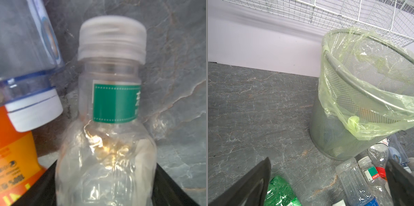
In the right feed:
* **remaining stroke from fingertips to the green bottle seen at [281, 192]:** 0.090 meters
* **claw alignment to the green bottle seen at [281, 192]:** left: 0.099 meters, then down: 0.207 meters
